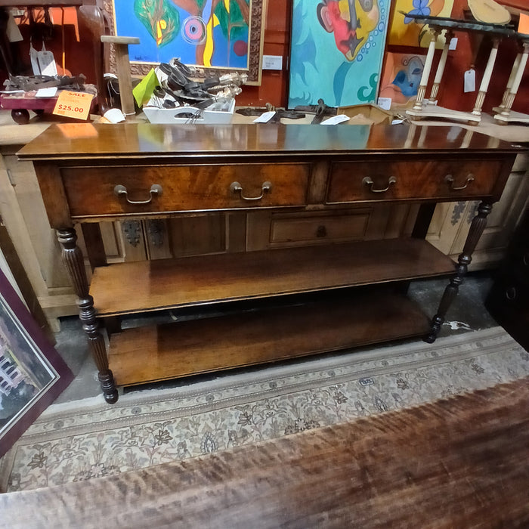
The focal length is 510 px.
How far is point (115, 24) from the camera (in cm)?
191.1
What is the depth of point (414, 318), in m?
2.20
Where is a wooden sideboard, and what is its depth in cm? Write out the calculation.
Position in the image: (256, 279)
Edges: (63, 252), (487, 215)
Apparent span = √((487 - 63)² + (252 - 215)²) = 426 px
Real span ≈ 141.5 cm
Distance from the camera = focal length · real span / apparent span = 510 · 141.5 / 426 = 169.4 cm
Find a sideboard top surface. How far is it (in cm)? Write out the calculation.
Position in the image: (249, 142)
Edges: (18, 153), (517, 146)
Apparent span = √((517 - 18)² + (153 - 146)²) = 499 px
Real span ≈ 152.5 cm
Distance from the camera = focal length · real span / apparent span = 510 · 152.5 / 499 = 155.9 cm
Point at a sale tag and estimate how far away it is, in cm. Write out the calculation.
Position in the image: (73, 104)
Edges: (55, 106), (91, 102)
Apparent span = √((91 - 55)² + (106 - 102)²) = 36 px
Real span ≈ 11.7 cm
Distance from the camera = focal length · real span / apparent span = 510 · 11.7 / 36 = 165.8 cm
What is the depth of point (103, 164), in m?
1.38
